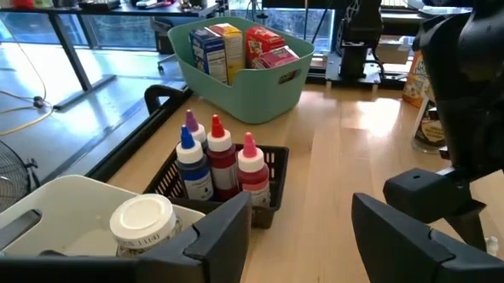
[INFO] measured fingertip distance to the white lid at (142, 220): 141 mm
